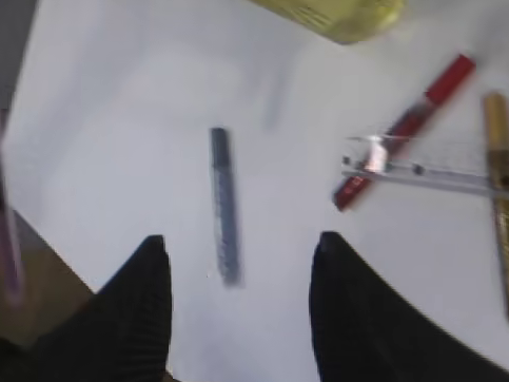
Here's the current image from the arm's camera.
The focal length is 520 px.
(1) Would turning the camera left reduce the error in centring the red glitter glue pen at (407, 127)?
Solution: No
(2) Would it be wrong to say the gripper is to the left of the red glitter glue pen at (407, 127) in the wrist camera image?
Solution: No
